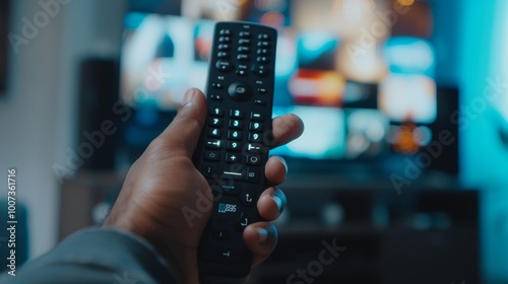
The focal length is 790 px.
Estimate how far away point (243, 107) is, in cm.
58.5
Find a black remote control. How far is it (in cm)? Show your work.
Position in the image: (235, 142)
Endpoints: (223, 282), (247, 22)
Span in the image = √((247 − 223)² + (282 − 22)²) = 261 px
Real span ≈ 19.0 cm
Depth = focal length × real span / span in the image = 790 × 19.0 / 261 = 57.5 cm
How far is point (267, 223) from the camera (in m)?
0.57
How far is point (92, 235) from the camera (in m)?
0.44
